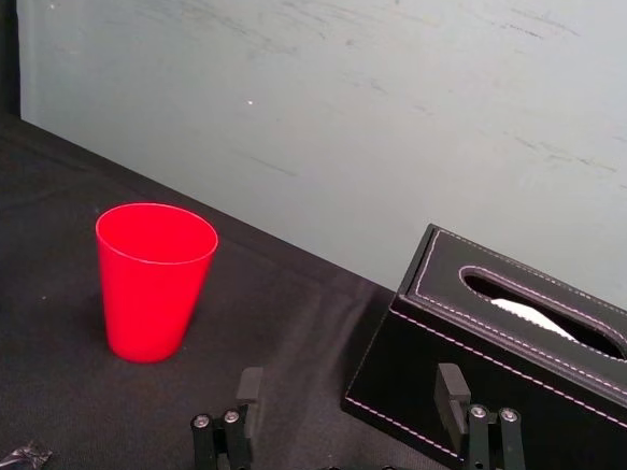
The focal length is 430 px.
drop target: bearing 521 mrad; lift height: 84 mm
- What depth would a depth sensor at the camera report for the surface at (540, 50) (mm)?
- 550 millimeters
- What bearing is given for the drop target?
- The drop target's bearing is 521 mrad.
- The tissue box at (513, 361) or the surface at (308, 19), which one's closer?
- The tissue box at (513, 361)
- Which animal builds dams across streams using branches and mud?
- The beaver
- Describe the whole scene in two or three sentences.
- A bright red cup and a black tissue box with pale stitching sit on a surface covered in dark cloth. Behind them is a plain grey panel with scuff marks. Two dark gripper fingers reach in from the bottom edge of the photo.
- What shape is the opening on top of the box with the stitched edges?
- It is a long, narrow oval slot.
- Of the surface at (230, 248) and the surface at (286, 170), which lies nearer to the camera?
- The surface at (230, 248)
